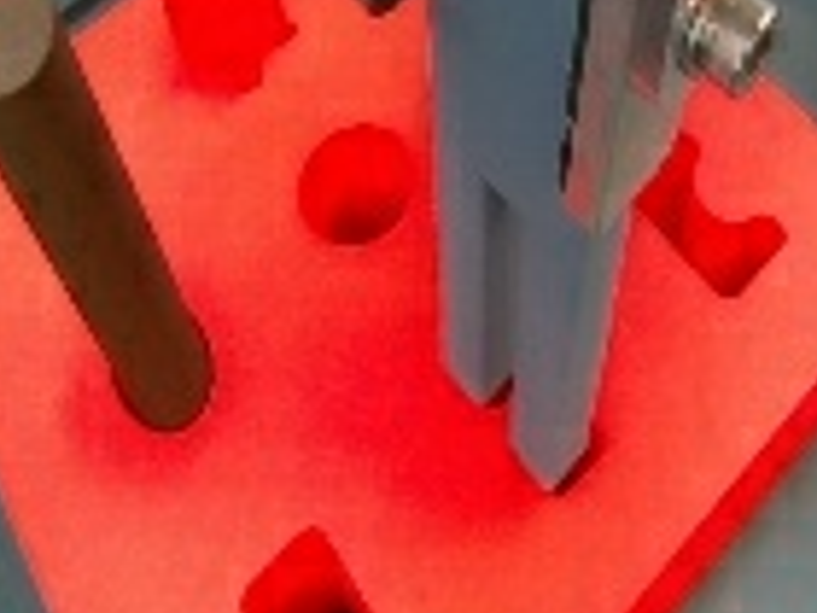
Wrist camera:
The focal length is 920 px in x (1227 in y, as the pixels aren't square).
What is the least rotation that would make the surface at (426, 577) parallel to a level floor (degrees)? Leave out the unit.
0
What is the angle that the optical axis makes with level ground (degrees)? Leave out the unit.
58
